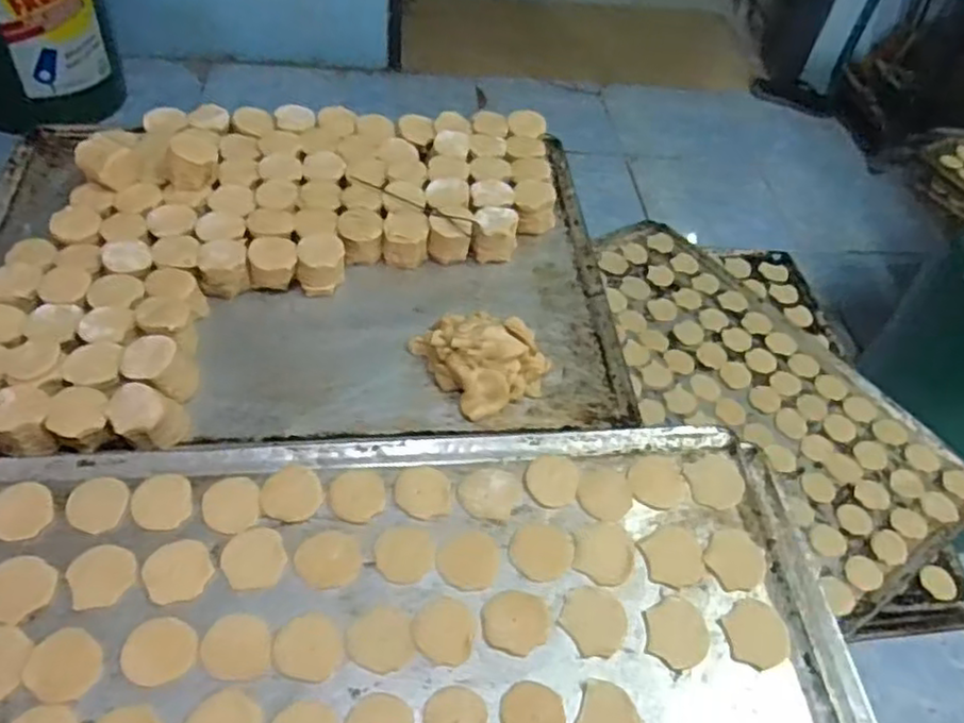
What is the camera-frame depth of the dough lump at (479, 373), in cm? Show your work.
Opposite edges: (443, 317), (506, 406)
Real span across the line of sight ≈ 7.2 cm
Apparent span = √((506 - 443)² + (406 - 317)²) = 109 px
Focal length ≈ 710 px
Distance = focal length · real span / apparent span = 710 · 7.2 / 109 = 46.9 cm
